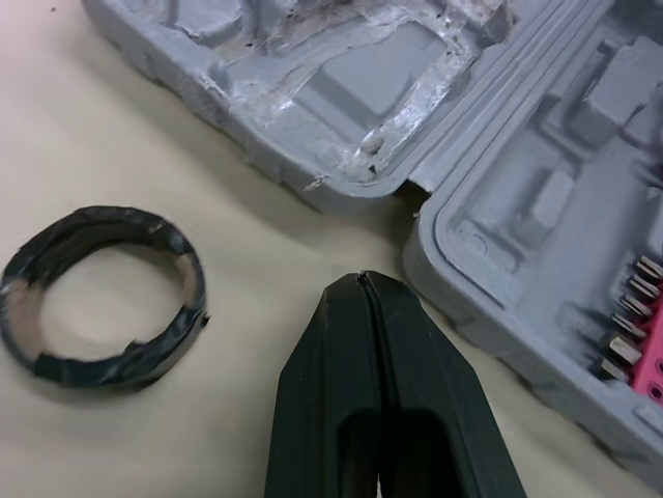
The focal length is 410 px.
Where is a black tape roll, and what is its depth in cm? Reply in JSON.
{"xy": [90, 228], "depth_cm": 9.8}
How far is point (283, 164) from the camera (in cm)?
10.5
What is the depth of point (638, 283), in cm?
12.2
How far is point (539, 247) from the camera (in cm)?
12.5
